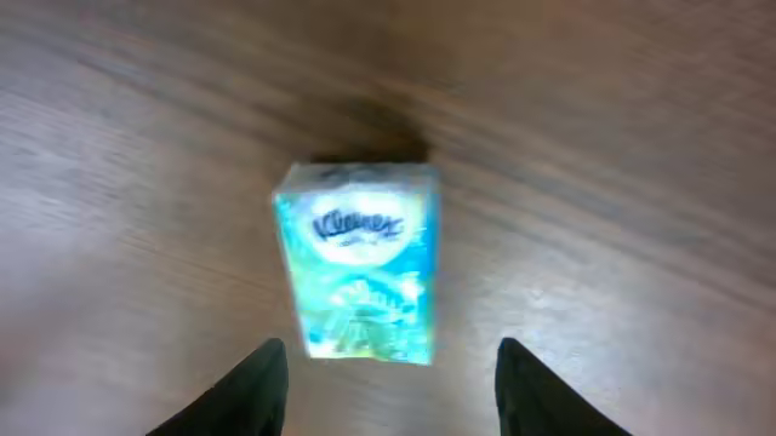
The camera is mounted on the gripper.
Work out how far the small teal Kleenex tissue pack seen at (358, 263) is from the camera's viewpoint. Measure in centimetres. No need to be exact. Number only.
14

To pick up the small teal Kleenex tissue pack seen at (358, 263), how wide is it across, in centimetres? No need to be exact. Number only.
5

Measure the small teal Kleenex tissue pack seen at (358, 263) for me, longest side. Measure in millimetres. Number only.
78

